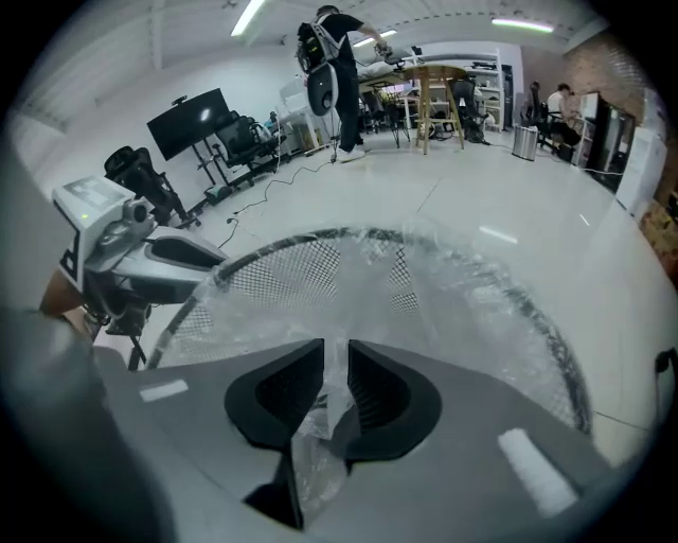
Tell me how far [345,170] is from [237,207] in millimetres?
1057

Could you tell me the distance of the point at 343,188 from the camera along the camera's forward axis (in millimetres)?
889

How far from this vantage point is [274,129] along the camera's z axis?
224.8 cm

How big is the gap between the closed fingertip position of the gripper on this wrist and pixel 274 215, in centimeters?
92.2

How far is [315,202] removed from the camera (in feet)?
2.807

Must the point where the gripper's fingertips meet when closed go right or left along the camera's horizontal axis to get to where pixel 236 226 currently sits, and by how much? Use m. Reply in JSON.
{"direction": "left", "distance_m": 0.683}

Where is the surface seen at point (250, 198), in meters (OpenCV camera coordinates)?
(-0.864, -0.662, 1.400)

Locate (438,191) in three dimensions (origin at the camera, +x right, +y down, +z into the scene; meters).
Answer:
(0.458, -0.341, 0.626)

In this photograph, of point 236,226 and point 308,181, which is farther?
point 308,181

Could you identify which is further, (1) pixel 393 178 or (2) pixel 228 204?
(2) pixel 228 204

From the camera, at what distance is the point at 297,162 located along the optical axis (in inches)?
84.47

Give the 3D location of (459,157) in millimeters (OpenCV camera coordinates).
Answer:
(939, -841, 922)

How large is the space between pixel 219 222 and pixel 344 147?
130.4cm

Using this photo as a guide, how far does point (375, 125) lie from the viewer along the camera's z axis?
3.012m

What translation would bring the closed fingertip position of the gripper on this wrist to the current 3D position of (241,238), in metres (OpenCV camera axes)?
(-0.535, -0.208, 0.702)

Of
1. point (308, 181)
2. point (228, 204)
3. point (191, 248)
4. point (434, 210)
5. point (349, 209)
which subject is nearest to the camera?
point (191, 248)

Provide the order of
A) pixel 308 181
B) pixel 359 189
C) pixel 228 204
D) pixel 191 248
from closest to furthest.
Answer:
pixel 191 248 < pixel 359 189 < pixel 308 181 < pixel 228 204

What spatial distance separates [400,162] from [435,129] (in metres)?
1.238

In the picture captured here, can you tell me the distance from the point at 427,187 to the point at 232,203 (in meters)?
1.912

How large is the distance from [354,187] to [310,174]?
2.364ft

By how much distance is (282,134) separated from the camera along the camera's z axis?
2254mm

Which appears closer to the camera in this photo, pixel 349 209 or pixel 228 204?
pixel 349 209

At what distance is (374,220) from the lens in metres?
0.581

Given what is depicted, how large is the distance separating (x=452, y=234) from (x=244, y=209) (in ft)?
4.719

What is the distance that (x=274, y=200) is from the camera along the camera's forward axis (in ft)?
3.583

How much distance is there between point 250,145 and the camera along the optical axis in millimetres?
1924
